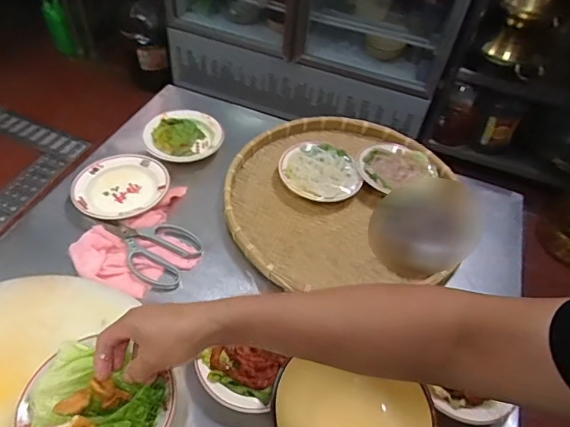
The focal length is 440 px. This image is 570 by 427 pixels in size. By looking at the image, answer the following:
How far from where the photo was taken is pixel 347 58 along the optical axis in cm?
174.4

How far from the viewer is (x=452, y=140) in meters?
1.856

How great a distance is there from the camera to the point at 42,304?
20.65 inches

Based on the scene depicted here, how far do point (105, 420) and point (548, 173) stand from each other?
5.721 ft

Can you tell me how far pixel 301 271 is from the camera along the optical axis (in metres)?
0.662

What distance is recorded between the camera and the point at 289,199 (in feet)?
2.476

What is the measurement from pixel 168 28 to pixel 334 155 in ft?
4.138

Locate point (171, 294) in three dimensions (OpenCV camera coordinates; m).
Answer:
(-0.164, 0.117, 0.635)

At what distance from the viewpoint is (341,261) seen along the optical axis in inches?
26.96

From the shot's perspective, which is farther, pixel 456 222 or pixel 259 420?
pixel 456 222

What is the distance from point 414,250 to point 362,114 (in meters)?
1.175

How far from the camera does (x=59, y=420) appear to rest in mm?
415

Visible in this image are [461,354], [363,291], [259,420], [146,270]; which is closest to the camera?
[461,354]

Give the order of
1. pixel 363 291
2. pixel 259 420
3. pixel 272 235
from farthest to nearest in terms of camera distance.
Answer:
pixel 272 235 > pixel 259 420 > pixel 363 291

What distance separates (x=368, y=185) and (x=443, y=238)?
165 mm

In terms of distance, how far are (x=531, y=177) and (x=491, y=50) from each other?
50.8cm

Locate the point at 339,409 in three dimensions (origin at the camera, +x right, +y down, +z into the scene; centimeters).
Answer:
(6.0, 21.6, 48.1)

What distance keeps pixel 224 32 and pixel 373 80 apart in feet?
2.127

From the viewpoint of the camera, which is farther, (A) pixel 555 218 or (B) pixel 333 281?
(A) pixel 555 218

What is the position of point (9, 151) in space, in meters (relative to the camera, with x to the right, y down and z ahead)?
(-1.077, -0.243, 1.713)

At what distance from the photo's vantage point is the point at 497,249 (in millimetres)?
727

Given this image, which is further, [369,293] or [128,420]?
[128,420]

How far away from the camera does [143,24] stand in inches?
68.44
